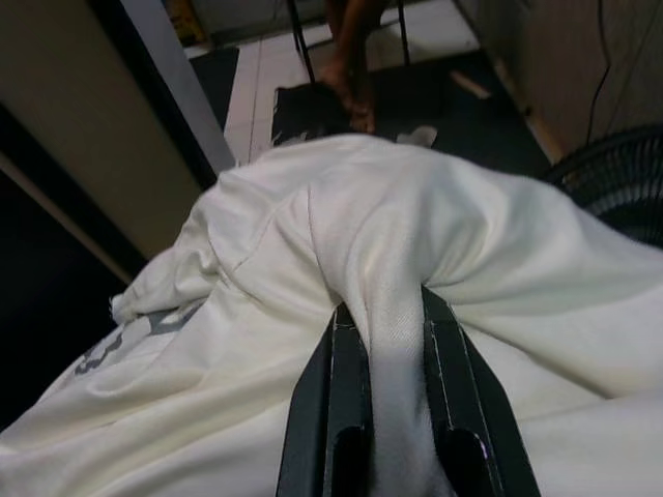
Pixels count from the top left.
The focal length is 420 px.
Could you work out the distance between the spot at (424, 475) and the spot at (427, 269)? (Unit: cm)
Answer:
4.7 cm.
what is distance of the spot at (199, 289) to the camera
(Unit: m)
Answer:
0.191 m.
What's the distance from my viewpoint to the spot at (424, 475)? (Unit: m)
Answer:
0.069 m.
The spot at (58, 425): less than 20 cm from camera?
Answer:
Yes.
